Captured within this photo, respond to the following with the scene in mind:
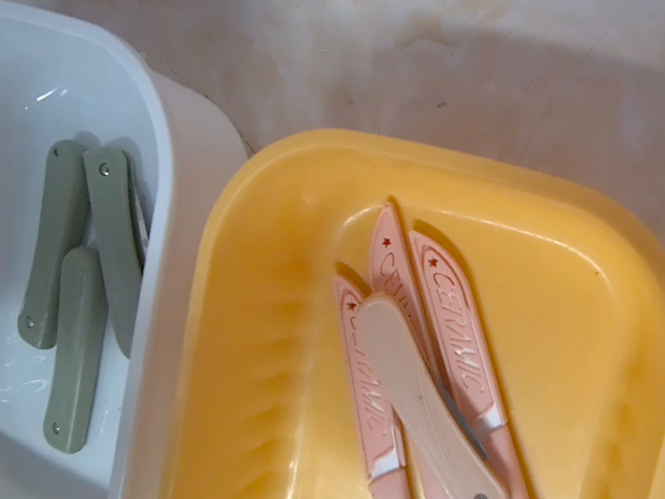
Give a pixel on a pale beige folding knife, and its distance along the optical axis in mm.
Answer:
(431, 413), 224 mm

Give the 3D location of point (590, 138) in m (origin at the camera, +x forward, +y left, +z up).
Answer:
(0.197, -0.104, 0.042)

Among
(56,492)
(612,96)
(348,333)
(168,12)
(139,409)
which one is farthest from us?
(56,492)

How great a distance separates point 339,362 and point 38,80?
7.97 inches

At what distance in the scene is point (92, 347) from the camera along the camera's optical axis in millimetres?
312

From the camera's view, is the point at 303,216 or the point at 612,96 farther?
the point at 303,216

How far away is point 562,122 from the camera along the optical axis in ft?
0.664

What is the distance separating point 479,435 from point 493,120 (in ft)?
0.411

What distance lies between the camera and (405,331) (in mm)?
231

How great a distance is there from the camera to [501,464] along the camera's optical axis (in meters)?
0.211

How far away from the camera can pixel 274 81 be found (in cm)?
26.4

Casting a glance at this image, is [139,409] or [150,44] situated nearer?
[139,409]

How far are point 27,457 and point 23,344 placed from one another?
2.32 inches

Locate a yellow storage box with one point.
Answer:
(594, 340)

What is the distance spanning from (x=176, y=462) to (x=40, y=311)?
0.146 m

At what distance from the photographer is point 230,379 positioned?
230 mm

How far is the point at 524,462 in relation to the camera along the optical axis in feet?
0.686

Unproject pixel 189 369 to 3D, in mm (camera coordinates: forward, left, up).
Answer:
(212, 50, -42)

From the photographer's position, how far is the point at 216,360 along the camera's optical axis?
0.221 metres
